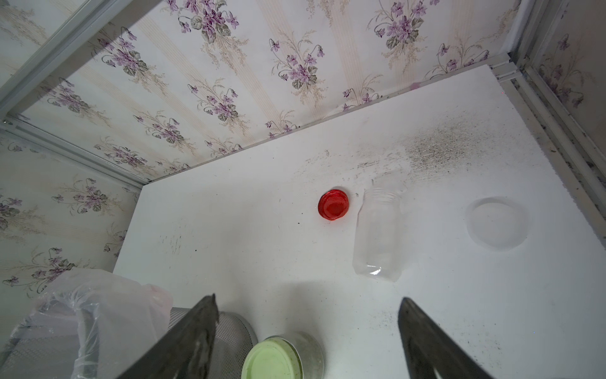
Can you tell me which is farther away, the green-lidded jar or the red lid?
red lid

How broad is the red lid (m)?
0.066

